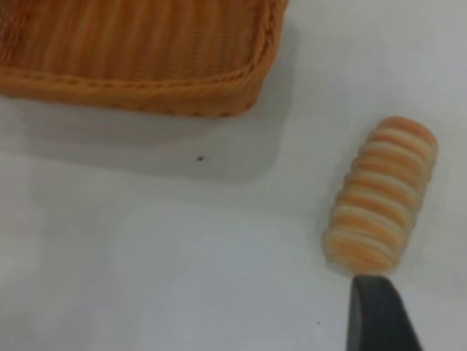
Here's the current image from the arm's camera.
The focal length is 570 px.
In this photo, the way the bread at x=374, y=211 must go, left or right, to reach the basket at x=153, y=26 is left.
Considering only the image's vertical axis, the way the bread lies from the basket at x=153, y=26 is down.
